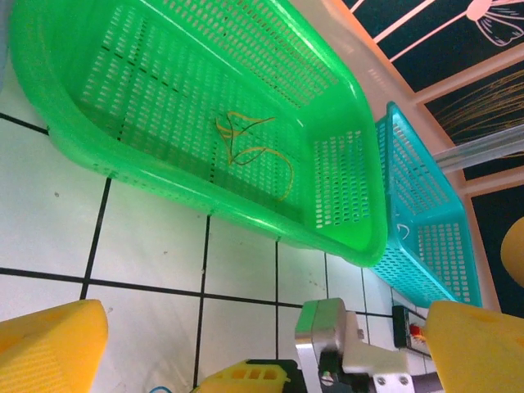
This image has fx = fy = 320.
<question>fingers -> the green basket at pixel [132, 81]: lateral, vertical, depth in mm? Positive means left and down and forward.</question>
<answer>120, -37, 241</answer>
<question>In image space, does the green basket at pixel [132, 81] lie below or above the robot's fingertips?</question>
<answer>above</answer>
